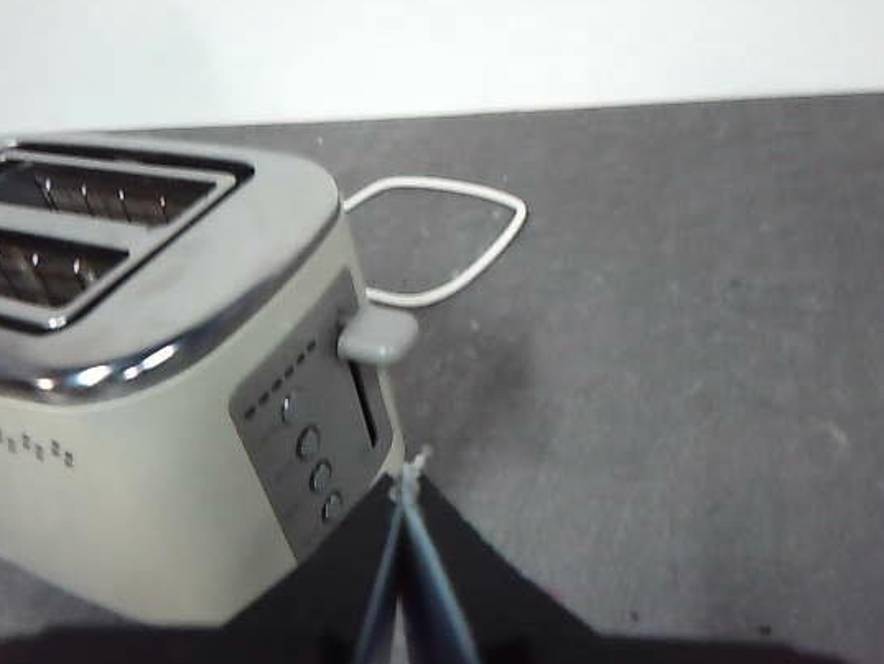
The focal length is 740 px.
Input: Give me the position of the button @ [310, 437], taking the gripper's closed fingertip point as the reference, in inches along the camera axes (x right, y down, z forward).
Output: (-1.7, 0.4, 6.3)
Input: In inches, what are the coordinates of the toaster in a camera-aligned frame (x right, y down, z forward) whose origin is the gripper's fingertip point?
Output: (-3.5, -0.9, 3.9)
